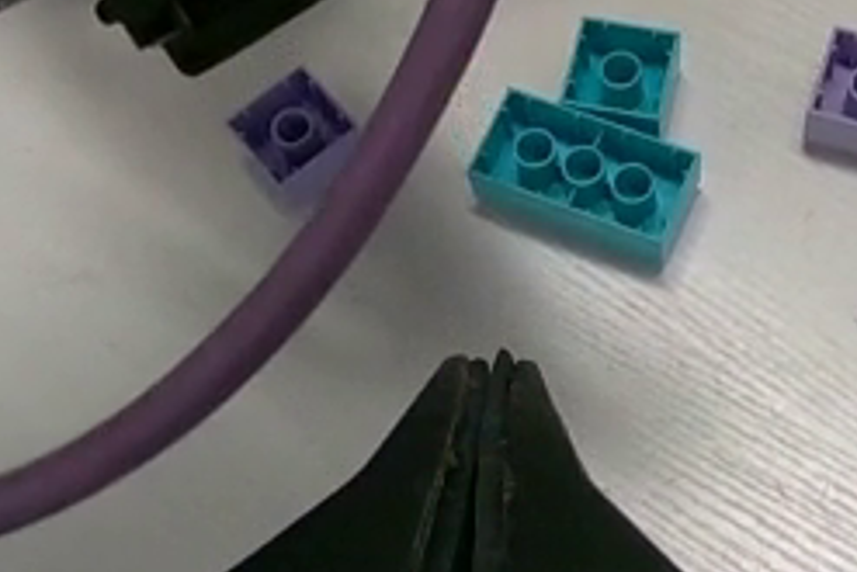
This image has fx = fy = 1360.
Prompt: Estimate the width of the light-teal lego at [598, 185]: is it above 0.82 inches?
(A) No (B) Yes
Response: B

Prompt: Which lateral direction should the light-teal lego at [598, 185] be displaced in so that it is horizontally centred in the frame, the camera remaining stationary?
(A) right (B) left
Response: B

